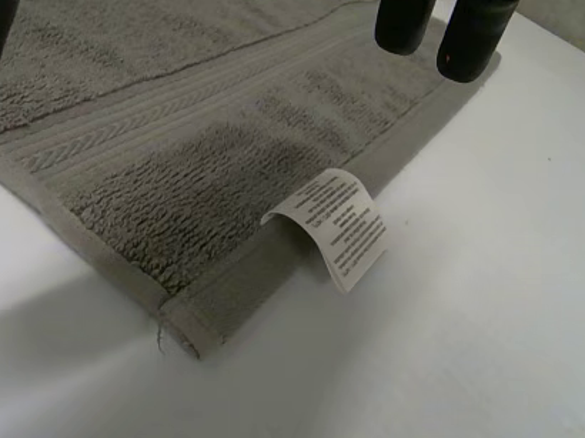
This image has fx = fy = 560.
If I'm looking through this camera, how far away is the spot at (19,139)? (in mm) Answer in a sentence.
The spot at (19,139) appears at a camera distance of 189 millimeters.
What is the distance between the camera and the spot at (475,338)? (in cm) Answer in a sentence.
The distance from the camera to the spot at (475,338) is 21 centimeters.
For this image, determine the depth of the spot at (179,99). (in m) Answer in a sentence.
Looking through the camera, the spot at (179,99) is about 0.24 meters away.
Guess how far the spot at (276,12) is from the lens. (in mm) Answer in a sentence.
Along the camera's viewing axis, the spot at (276,12) is 346 millimeters out.
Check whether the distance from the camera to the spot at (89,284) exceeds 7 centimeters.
Yep.
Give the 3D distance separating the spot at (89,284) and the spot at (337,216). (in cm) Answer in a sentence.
The distance from the spot at (89,284) to the spot at (337,216) is 9 centimeters.
